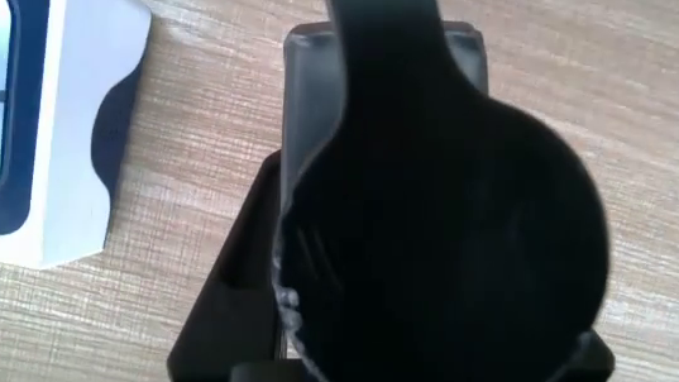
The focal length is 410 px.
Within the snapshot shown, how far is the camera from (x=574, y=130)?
0.658 feet

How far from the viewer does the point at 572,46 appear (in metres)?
0.196

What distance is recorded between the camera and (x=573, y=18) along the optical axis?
19.5cm

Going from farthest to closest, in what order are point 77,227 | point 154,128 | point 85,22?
1. point 154,128
2. point 77,227
3. point 85,22

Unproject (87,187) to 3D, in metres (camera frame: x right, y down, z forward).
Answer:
(-0.095, -0.001, 0.150)

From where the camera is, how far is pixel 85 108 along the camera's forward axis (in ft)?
0.431

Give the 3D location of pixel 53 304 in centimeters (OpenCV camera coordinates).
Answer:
(-13.5, 5.4, 18.8)

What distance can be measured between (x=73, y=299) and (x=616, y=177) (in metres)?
0.267

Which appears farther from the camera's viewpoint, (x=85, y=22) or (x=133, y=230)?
(x=133, y=230)

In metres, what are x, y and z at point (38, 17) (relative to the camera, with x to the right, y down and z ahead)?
(-0.084, -0.049, 0.109)

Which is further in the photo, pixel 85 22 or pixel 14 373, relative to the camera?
pixel 14 373

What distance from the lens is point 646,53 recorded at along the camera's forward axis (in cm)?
20.0

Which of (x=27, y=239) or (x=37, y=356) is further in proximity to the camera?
(x=37, y=356)

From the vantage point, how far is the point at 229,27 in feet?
0.600

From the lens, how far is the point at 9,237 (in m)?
0.127

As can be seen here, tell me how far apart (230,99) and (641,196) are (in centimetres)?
20.4

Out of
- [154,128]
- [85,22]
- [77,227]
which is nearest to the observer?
[85,22]

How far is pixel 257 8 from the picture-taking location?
0.601 ft

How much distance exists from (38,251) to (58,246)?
0.43 inches

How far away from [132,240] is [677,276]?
26.7cm

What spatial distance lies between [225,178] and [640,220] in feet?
0.665

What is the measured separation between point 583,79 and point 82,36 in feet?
0.687

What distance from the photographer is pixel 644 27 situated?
19.8cm
